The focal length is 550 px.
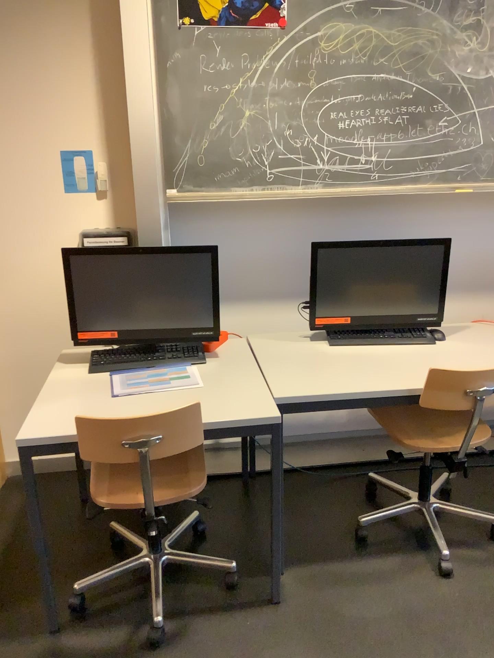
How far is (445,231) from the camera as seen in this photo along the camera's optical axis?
2.71 meters

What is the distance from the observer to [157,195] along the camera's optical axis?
7.34 feet

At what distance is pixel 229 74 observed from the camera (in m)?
2.16

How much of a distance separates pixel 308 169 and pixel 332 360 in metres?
0.81

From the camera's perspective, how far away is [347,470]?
106 inches

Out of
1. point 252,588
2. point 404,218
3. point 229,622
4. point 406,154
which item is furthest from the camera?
point 404,218

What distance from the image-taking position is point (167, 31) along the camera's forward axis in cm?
209

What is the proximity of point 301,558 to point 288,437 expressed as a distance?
75 centimetres

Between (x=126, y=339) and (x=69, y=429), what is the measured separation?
0.60 meters

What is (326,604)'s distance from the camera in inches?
75.4

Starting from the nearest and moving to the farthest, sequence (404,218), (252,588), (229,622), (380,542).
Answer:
(229,622)
(252,588)
(380,542)
(404,218)

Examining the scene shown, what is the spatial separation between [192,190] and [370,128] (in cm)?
78

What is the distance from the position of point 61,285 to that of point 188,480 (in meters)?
1.22

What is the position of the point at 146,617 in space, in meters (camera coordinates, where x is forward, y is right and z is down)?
(1.87, -0.34, 1.01)

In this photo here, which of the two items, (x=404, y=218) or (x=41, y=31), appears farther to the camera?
(x=404, y=218)

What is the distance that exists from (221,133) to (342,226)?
30.0 inches

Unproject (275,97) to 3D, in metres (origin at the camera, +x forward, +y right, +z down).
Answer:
(2.20, 0.12, -0.90)

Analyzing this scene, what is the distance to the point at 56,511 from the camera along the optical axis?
2.41 m

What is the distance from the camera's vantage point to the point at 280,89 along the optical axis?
7.21 feet

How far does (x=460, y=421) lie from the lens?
7.12 feet

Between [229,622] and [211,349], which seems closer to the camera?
[229,622]

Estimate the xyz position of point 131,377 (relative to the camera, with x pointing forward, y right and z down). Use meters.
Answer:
(2.02, -0.42, 0.21)
